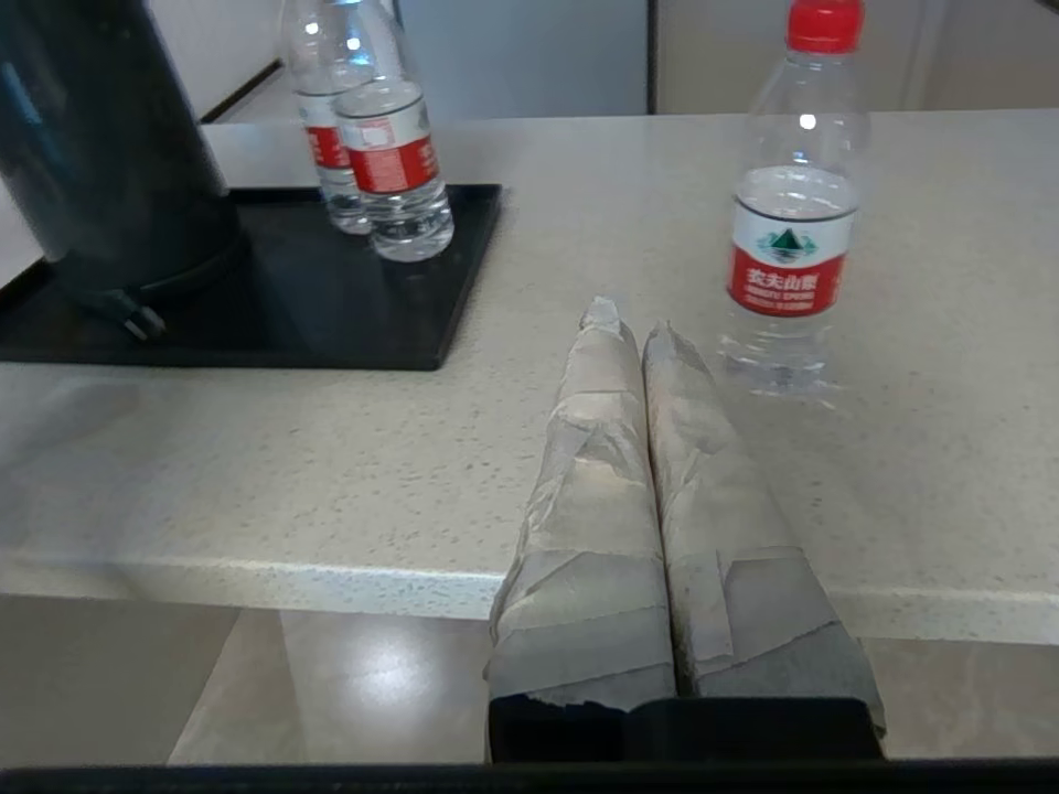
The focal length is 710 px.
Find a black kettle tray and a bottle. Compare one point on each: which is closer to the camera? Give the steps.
Black kettle tray: pixel (322, 307), depth ≈ 50.8 cm
Bottle: pixel (808, 122), depth ≈ 32.2 cm
Compare the depths: 32.2 < 50.8
Closer: bottle
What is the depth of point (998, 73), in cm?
134.7
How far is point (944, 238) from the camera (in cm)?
54.1
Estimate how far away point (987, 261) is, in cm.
51.6
